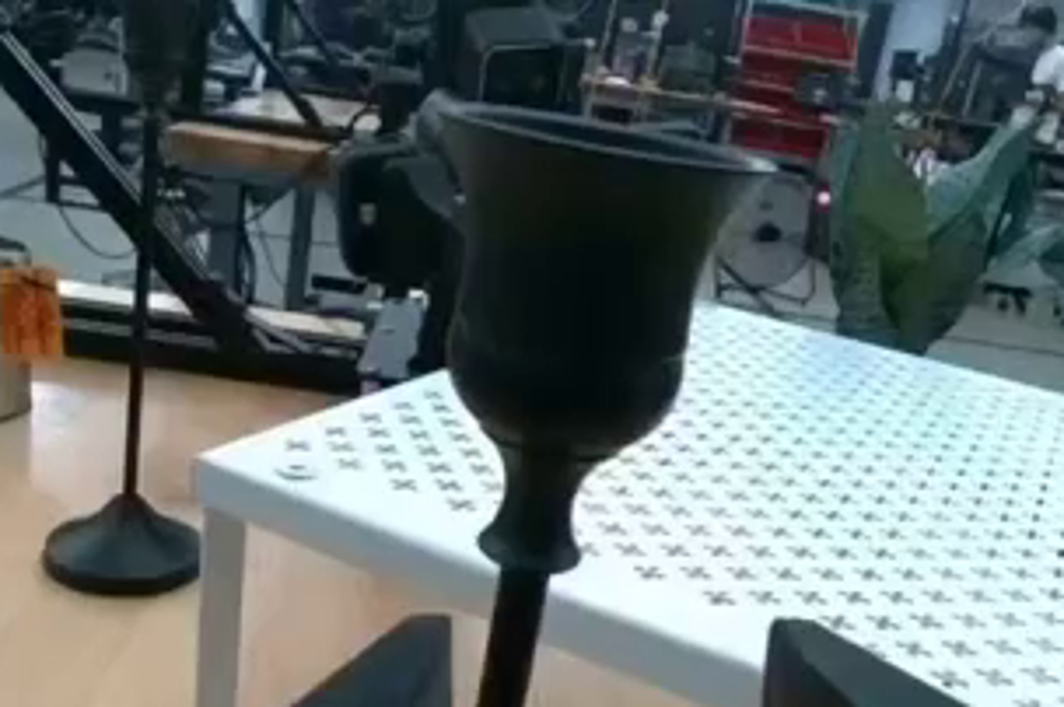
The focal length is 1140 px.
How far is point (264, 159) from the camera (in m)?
1.858
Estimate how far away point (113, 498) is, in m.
0.502
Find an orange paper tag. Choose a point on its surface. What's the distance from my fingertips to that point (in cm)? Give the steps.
Where the fingertips would meet: at (627, 669), depth ≈ 10.9 cm
Orange paper tag: at (26, 288), depth ≈ 59.5 cm
Ahead = object depth − fingertip depth = 59.5 − 10.9 = 48.6 cm
Right of the fingertips ≈ -26.8 cm
Down from the fingertips ≈ -11.7 cm
Straight-line distance = √(ahead² + right² + down²) = √(48.6² + (-26.8)² + (-11.7)²) = 56.7 cm
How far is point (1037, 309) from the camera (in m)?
5.135
